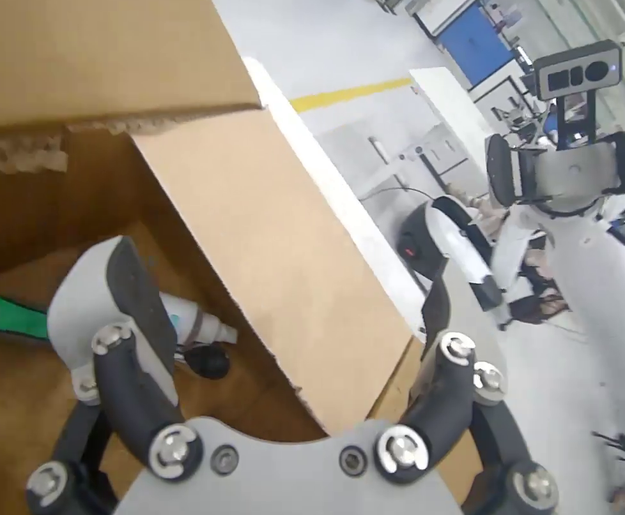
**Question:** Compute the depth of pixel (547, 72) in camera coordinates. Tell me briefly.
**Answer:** Pixel (547, 72) is at a depth of 27.0 cm.

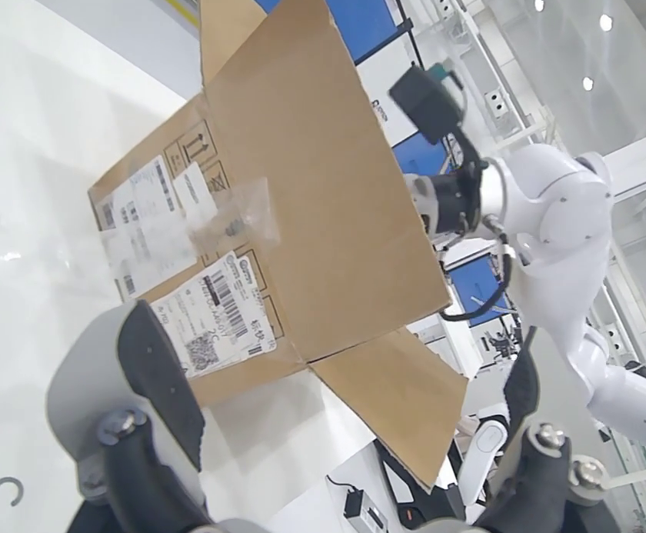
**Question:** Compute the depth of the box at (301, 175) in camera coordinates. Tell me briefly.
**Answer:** The box at (301, 175) is at a depth of 26.5 cm.

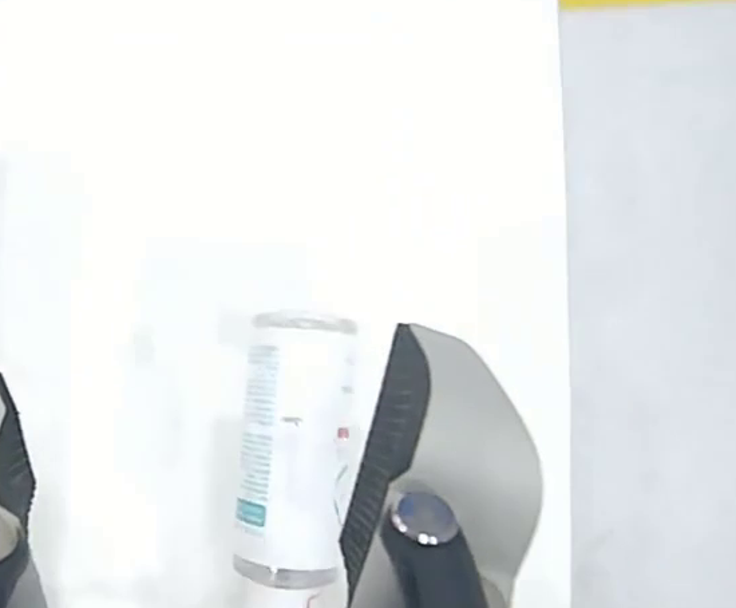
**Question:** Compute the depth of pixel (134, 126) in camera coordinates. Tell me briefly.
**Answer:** Pixel (134, 126) is at a depth of 26.3 cm.

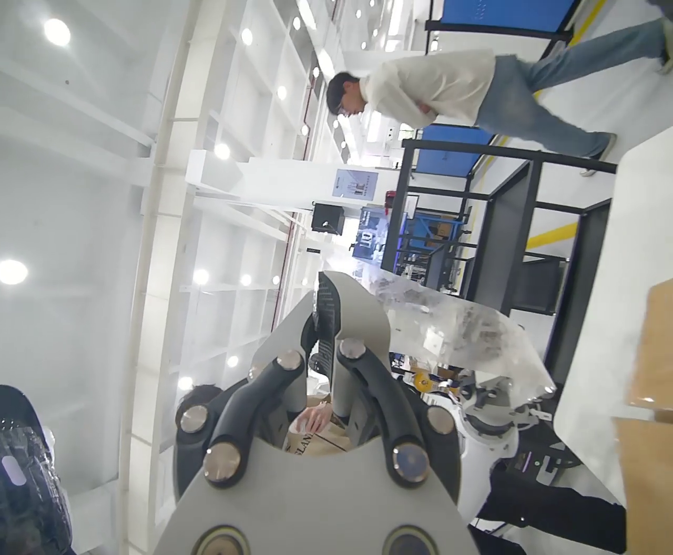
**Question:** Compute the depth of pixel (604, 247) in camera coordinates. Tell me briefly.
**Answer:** Pixel (604, 247) is at a depth of 45.9 cm.

